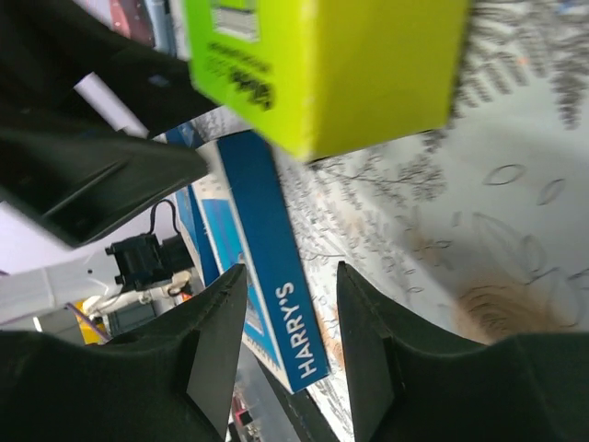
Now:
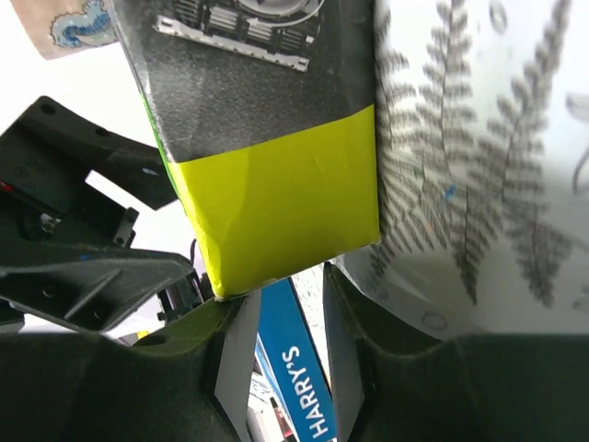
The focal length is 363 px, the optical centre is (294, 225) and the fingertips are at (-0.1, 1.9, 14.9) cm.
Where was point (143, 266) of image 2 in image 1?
[155, 158]
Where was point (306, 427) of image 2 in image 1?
[295, 367]
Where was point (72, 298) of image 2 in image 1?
[56, 194]
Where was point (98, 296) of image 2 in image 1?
[90, 196]
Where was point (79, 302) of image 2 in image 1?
[65, 199]
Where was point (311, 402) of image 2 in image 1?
[301, 341]
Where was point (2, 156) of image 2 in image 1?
out of view
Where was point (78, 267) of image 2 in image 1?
[75, 148]
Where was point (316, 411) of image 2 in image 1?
[306, 350]
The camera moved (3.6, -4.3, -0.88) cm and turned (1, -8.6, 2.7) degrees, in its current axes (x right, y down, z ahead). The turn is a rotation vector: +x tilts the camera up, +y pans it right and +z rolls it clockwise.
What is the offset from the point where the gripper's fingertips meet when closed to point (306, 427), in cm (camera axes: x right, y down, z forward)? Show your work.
In image 1: (295, 367)
Lens distortion: small
With the camera's turn undone = (295, 367) rotated by (-1, 8.6, -2.7) degrees = (357, 375)
Parallax in y = 375 − 427 = -52 px
Pixels from centre = 375 − 225 = 150 px
Depth = (focal length × move down − pixels from centre × move ahead) ÷ parallax = (363 × (-4.3) − 150 × (-0.88)) ÷ (-52) = (-1560.9 − (-132)) ÷ (-52) = -1428.9 ÷ (-52) = 27.5 cm
Right of the camera ≈ 0.9 cm
Down from the camera ≈ 15.5 cm
From the fingertips = (right, down, depth) − fingertips = (0.9, 15.5, 27.5) − (-0.1, 1.9, 14.9) = (1.0, 13.6, 12.6) cm
Would the fingertips close on that exact spot? no
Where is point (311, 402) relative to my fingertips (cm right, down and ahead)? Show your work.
In image 1: (301, 341)
Lens distortion: small
With the camera's turn undone = (301, 341) rotated by (-1, 8.6, -2.7) degrees = (362, 348)
Parallax in y = 348 − 402 = -54 px
Pixels from centre = 348 − 225 = 123 px
Depth = (focal length × move down − pixels from centre × move ahead) ÷ parallax = (363 × (-4.3) − 123 × (-0.88)) ÷ (-54) = (-1560.9 − (-108.24)) ÷ (-54) = -1452.66 ÷ (-54) = 26.9 cm
Right of the camera ≈ 1.2 cm
Down from the camera ≈ 13.3 cm
From the fingertips = (right, down, depth) − fingertips = (1.2, 13.3, 26.9) − (-0.1, 1.9, 14.9) = (1.3, 11.4, 12.0) cm
Would the fingertips close on that exact spot? no
